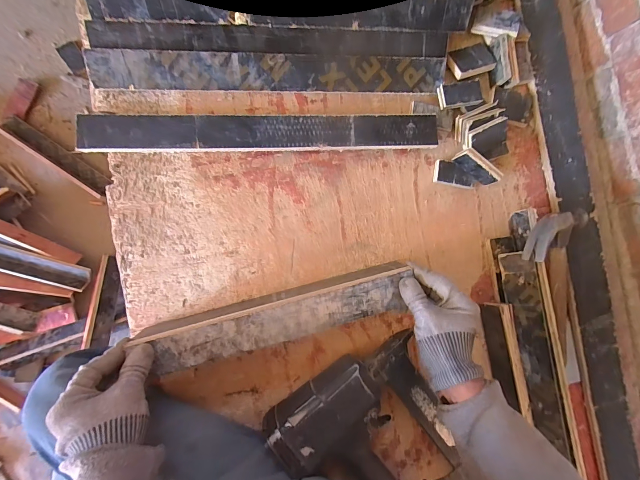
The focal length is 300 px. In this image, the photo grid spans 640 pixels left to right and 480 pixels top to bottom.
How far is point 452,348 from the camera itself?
339 mm

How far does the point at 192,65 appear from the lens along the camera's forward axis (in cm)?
41.1

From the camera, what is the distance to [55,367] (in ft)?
1.306

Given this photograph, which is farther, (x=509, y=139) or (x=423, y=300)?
(x=509, y=139)

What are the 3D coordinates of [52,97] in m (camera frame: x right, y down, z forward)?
(-0.854, -0.454, 0.958)

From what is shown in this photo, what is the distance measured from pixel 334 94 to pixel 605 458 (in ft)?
2.439

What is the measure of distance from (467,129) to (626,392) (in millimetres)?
533

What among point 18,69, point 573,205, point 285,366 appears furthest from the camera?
point 18,69

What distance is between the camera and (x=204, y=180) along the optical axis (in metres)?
0.432

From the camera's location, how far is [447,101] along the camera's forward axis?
18.00 inches

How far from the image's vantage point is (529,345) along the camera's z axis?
1.492 feet

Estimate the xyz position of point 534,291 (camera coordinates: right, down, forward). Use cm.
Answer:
(31.9, 7.6, 44.5)

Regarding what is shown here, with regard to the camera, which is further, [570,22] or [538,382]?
[570,22]

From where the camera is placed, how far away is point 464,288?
0.488m

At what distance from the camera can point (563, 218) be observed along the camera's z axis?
44.1 centimetres

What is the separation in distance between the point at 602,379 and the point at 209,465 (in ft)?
2.054

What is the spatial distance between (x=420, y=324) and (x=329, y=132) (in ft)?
0.955

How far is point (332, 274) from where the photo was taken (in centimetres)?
45.5

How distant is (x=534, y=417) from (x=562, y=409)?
1.87 inches

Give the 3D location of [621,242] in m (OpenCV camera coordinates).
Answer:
(0.541, 0.004, 0.540)

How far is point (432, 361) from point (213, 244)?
0.325 metres

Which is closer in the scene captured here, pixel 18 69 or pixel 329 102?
pixel 329 102

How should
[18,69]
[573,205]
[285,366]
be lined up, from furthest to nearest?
1. [18,69]
2. [573,205]
3. [285,366]
